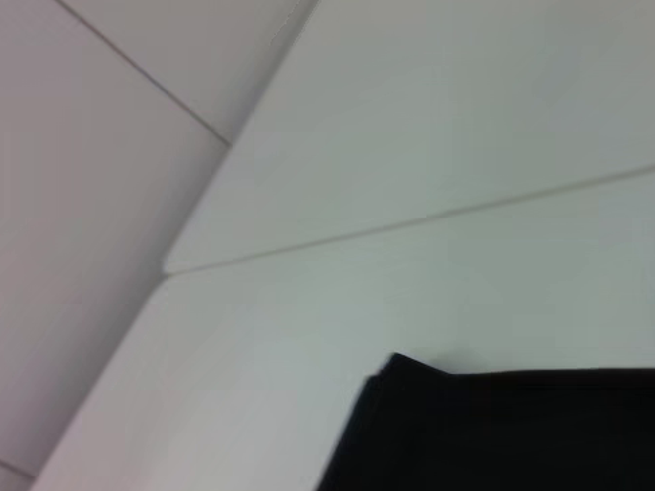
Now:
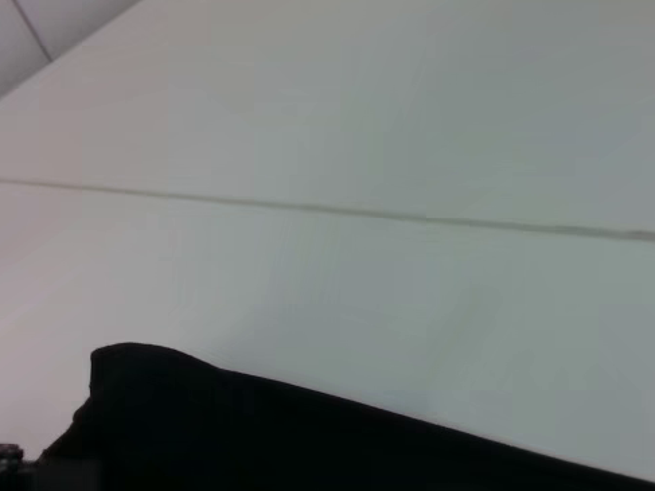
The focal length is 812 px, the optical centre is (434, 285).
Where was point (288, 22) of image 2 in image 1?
[394, 43]
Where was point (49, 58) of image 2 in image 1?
[227, 143]
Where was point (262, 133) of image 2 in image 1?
[401, 157]
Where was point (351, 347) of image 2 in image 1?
[512, 320]
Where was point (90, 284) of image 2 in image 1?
[316, 326]
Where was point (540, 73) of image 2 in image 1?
[610, 18]
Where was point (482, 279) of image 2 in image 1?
[598, 232]
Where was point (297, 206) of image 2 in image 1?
[443, 213]
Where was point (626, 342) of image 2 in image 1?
out of view
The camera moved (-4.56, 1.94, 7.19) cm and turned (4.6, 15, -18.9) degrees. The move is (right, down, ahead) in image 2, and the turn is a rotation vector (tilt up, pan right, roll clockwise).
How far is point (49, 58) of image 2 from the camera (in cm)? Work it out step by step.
Same point in image 1: (227, 143)
Lens distortion: small
Corrected for the turn = (227, 143) rotated by (-4.6, -15, 18.9) degrees = (42, 97)
Parallax in y = 97 - 58 = 39 px
Pixels from centre = 97 - 285 = -188 px
Depth = (focal length · move down - pixels from centre · move ahead) / parallax = (812 · 1.94 - (-188) · 7.19) / 39 = (1575.28 - (-1351.72)) / 39 = 2927 / 39 = 75.1 cm
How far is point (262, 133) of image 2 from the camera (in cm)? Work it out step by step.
Same point in image 1: (401, 157)
Lens distortion: small
Corrected for the turn = (401, 157) rotated by (-4.6, -15, 18.9) degrees = (221, 179)
Parallax in y = 179 - 133 = 46 px
Pixels from centre = 179 - 285 = -106 px
Depth = (focal length · move down - pixels from centre · move ahead) / parallax = (812 · 1.94 - (-106) · 7.19) / 46 = (1575.28 - (-762.14)) / 46 = 2337.42 / 46 = 50.8 cm
